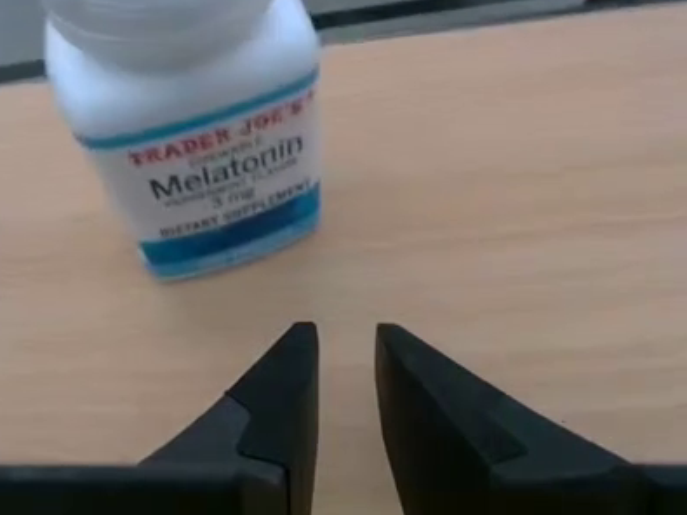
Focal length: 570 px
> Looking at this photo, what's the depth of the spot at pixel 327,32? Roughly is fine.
about 1509 mm
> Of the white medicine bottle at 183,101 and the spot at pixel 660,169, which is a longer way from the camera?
the spot at pixel 660,169
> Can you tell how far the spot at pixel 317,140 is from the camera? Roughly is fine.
about 126 mm
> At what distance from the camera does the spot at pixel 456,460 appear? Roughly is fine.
about 66 mm
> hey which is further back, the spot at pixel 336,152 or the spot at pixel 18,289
the spot at pixel 336,152
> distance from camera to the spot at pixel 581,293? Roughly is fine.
about 143 mm
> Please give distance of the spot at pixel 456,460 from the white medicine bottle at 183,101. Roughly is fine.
about 72 mm
